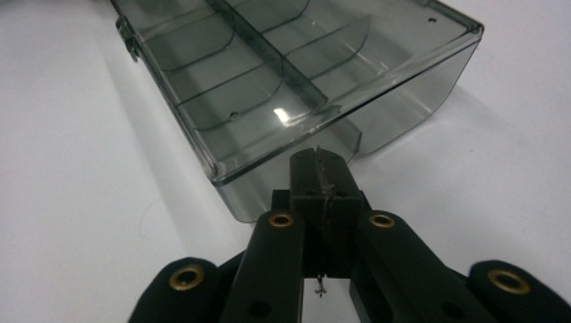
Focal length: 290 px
- Find the depth of the box at column 296, row 81.
A: 153 mm B: 291 mm
- A
- The spot at pixel column 552, row 77 closer than the spot at pixel column 263, row 175?
A: No B: Yes
- A
- What is the distance between the box at column 296, row 81 and the spot at pixel column 305, row 205, measured point to point?
A: 190 mm B: 94 mm
- B
- Hey, which is nearer the camera, the spot at pixel column 201, row 199 or the spot at pixel column 305, row 205?
A: the spot at pixel column 201, row 199 B: the spot at pixel column 305, row 205
- B
- Of the spot at pixel column 438, row 66 and the spot at pixel column 392, row 144, is the latter farther from the camera?
A: No B: Yes
- B
- What's the straight distance from the spot at pixel column 201, row 199 over to the spot at pixel column 552, row 77?
A: 204 mm B: 114 mm
- A
- Along the viewing direction, how far away is the spot at pixel column 373, row 96?
A: 26 mm B: 52 mm C: 105 mm D: 211 mm
- C
- How distant is the spot at pixel column 263, row 175 from the spot at pixel column 373, row 96?
A: 16 mm B: 49 mm C: 34 mm D: 23 mm
- B
